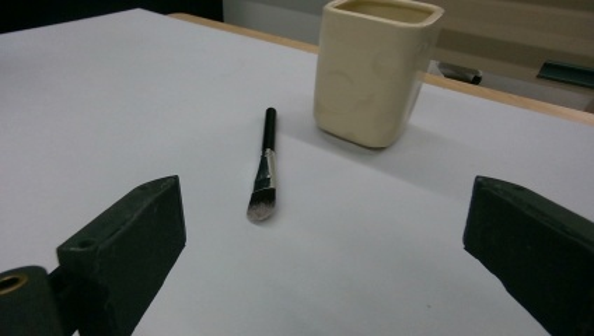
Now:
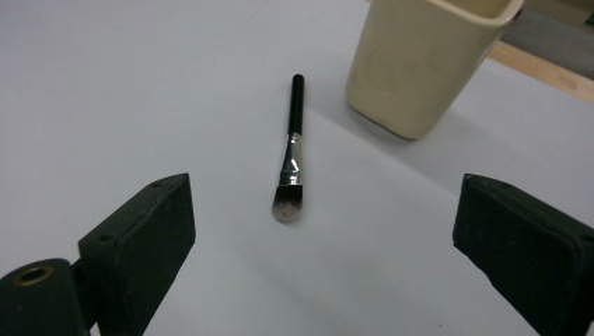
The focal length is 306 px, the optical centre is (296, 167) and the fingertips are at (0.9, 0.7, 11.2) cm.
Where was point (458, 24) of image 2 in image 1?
[389, 29]
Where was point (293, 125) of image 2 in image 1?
[266, 144]
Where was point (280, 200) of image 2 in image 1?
[254, 203]
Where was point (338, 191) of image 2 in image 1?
[312, 194]
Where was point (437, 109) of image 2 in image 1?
[393, 112]
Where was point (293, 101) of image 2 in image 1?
[266, 127]
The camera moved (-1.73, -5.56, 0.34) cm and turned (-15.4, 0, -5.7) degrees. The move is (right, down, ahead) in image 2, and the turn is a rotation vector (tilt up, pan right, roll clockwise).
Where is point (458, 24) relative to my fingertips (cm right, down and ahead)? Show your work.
Match in image 1: (389, 29)
Lens distortion: small
Without the rotation = (389, 29) rotated by (15.4, 0, 5.7) degrees = (426, -74)
Disparity in y = -74 − 24 = -98 px
Pixels from centre = -74 − 167 = -241 px
Depth = (focal length × move down − pixels from centre × move ahead) ÷ disparity = (306 × (-5.56) − (-241) × 0.34) ÷ (-98) = (-1701.36 − (-81.94)) ÷ (-98) = -1619.42 ÷ (-98) = 16.5 cm
Right of the camera ≈ 8.9 cm
Down from the camera ≈ -7.8 cm
From the fingertips = (right, down, depth) − fingertips = (8.9, -7.8, 16.5) − (0.9, 0.7, 11.2) = (8.0, -8.5, 5.3) cm
Would the fingertips close on that exact spot? no
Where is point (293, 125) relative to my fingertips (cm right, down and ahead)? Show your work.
Match in image 1: (266, 144)
Lens distortion: small
Without the rotation = (266, 144) rotated by (15.4, 0, 5.7) degrees = (271, 54)
Disparity in y = 54 − 125 = -71 px
Pixels from centre = 54 − 167 = -113 px
Depth = (focal length × move down − pixels from centre × move ahead) ÷ disparity = (306 × (-5.56) − (-113) × 0.34) ÷ (-71) = (-1701.36 − (-38.42)) ÷ (-71) = -1662.94 ÷ (-71) = 23.4 cm
Right of the camera = (x − centre x) × depth ÷ focal length = (293 − 296) × 23.4 ÷ 306 = -0.2 cm
Down from the camera = (y − centre y) × depth ÷ focal length = (125 − 167) × 23.4 ÷ 306 = -3.2 cm
From the fingertips = (right, down, depth) − fingertips = (-0.2, -3.2, 23.4) − (0.9, 0.7, 11.2) = (-1.1, -3.9, 12.2) cm
Would the fingertips close on that exact spot? no
